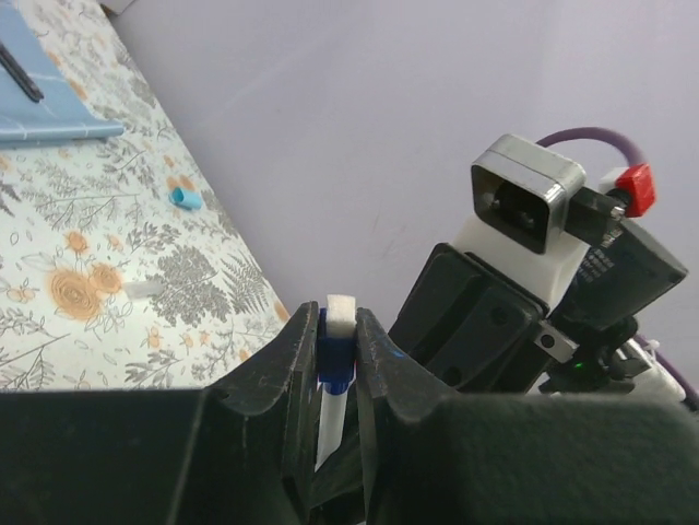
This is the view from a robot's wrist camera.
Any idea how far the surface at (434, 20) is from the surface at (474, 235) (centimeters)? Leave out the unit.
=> 58.8
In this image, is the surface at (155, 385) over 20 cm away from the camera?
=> yes
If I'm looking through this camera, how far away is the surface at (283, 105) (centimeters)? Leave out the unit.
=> 71.7
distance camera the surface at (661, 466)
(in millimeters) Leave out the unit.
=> 30
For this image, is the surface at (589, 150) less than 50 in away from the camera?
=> yes
